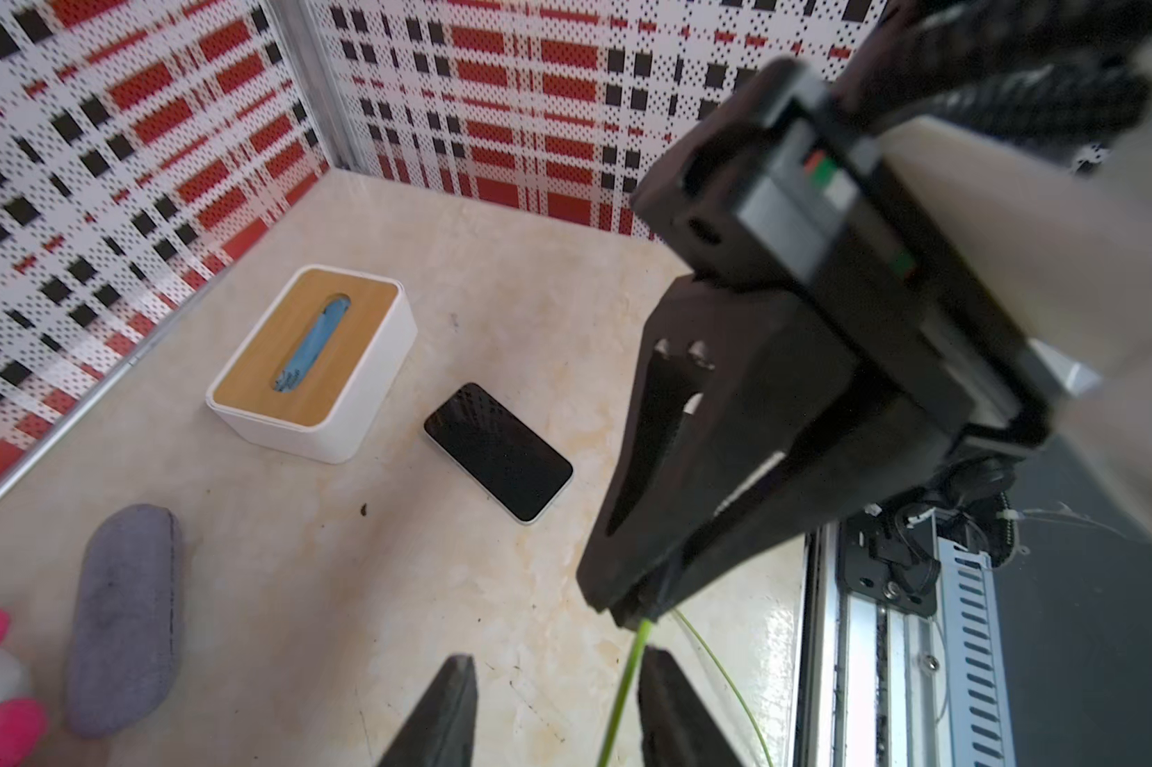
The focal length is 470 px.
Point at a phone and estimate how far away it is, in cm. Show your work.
Position in the image: (494, 447)
Opposite edges: (446, 401), (552, 499)
Size in pixels = √((552 − 446)² + (499 − 401)²) = 144 px
Physical size ≈ 14.3 cm
Depth = focal length × physical size / size in pixels = 470 × 14.3 / 144 = 46.7 cm
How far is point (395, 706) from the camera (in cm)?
34.7
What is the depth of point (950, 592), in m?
0.376
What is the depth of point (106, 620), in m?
0.344
